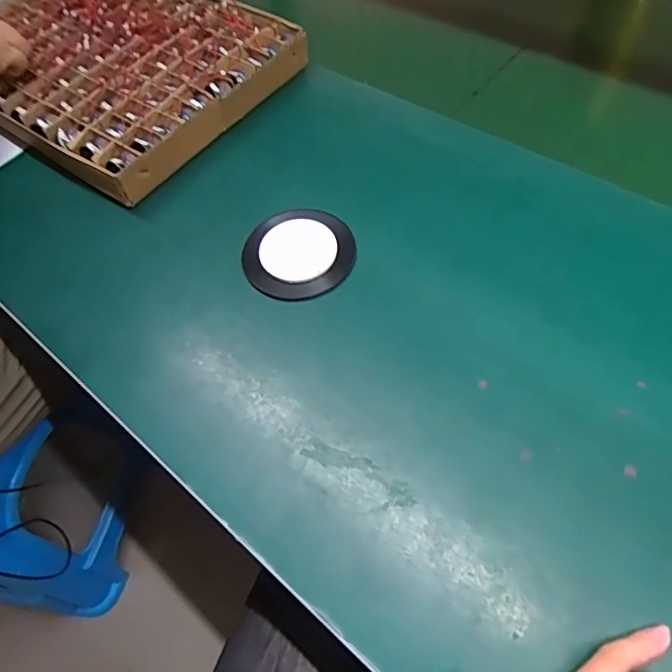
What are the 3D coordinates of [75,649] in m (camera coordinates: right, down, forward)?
(-0.523, 0.627, 1.048)

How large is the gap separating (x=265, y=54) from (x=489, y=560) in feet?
1.821

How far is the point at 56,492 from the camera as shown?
0.852m

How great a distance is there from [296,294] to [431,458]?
0.179 meters

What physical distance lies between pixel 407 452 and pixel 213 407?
14.9cm

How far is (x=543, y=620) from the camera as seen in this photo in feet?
1.022

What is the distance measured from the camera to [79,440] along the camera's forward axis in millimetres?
838

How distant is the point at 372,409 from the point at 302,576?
0.399 feet

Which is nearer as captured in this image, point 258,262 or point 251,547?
point 251,547

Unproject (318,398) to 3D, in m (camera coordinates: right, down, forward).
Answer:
(-0.013, 0.048, 0.395)

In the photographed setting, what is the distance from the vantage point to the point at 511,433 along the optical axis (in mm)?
364

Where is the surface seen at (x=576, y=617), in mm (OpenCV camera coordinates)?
(144, 168, 313)

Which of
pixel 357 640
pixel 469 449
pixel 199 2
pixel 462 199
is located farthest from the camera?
pixel 199 2

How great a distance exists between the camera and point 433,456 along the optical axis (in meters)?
0.363

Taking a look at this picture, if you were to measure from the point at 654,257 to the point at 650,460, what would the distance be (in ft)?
0.600

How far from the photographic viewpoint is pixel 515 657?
30.4 cm

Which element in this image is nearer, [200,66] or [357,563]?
[357,563]

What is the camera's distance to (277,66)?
1.893 ft

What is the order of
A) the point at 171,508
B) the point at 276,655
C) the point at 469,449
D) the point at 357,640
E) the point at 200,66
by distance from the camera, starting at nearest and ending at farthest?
the point at 357,640, the point at 469,449, the point at 276,655, the point at 200,66, the point at 171,508

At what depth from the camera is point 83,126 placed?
1.757ft

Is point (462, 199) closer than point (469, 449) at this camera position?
No

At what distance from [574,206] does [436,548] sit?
0.332 m

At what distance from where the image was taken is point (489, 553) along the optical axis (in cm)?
33.0
